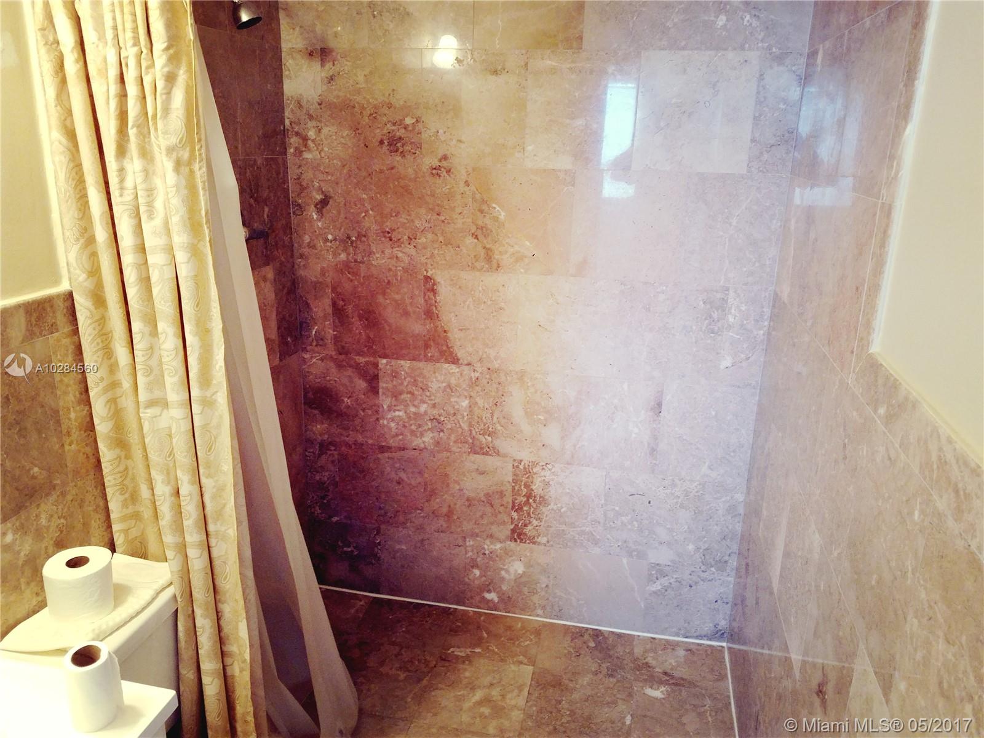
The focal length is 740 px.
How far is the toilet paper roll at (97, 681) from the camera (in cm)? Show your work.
Endpoints: (88, 642), (99, 730)
True span ≈ 11.9 cm
Span in pixels = √((99 - 88)² + (730 - 642)²) = 89 px
Depth = focal length × true span / span in pixels = 740 × 11.9 / 89 = 98.9 cm
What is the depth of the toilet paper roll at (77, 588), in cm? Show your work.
Endpoints: (77, 547), (77, 620)
True span ≈ 14.2 cm
Span in pixels = 620 - 547 = 73 px
Depth = focal length × true span / span in pixels = 740 × 14.2 / 73 = 143.9 cm
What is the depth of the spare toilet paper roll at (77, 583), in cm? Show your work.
Endpoints: (78, 546), (78, 620)
True span ≈ 14.3 cm
Span in pixels = 620 - 546 = 74 px
Depth = focal length × true span / span in pixels = 740 × 14.3 / 74 = 143.0 cm
